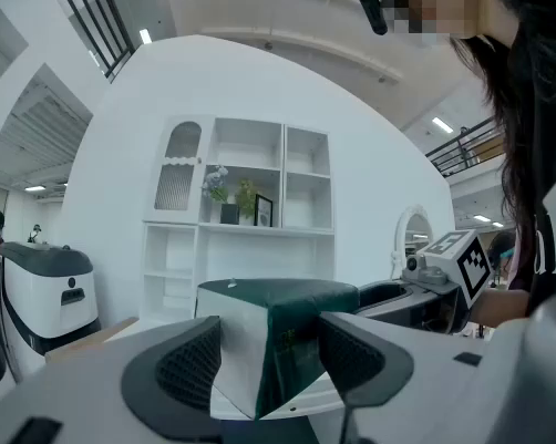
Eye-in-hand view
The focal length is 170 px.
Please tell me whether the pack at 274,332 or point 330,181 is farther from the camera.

point 330,181

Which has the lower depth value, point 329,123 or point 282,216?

point 282,216

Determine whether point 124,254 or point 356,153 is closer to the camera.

point 124,254

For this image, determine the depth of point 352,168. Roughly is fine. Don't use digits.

one hundred twenty-eight centimetres

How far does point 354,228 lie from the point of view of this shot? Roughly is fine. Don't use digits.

one hundred eighteen centimetres

